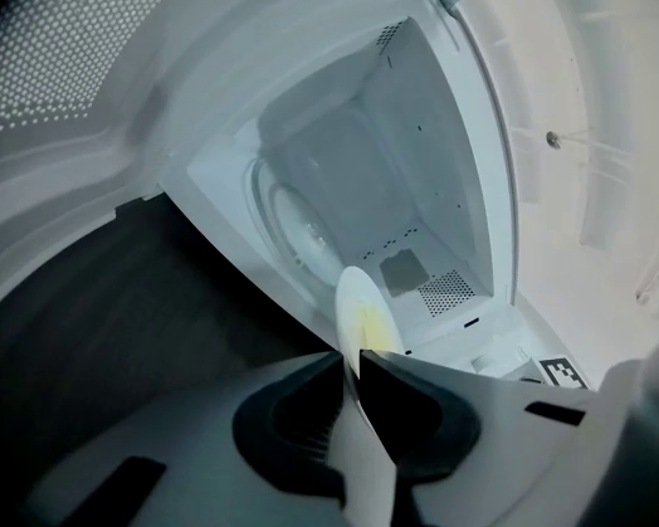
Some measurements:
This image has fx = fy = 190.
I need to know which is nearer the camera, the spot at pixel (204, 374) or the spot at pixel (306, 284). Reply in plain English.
The closer one is the spot at pixel (204, 374).

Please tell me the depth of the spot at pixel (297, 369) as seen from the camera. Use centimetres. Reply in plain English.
About 7.9 centimetres from the camera.

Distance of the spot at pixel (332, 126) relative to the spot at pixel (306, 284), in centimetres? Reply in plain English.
Around 28.1 centimetres, point to point.

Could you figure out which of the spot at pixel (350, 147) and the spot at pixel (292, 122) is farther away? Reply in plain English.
The farther one is the spot at pixel (350, 147).

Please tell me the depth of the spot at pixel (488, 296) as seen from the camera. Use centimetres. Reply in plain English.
Maybe 19.0 centimetres.

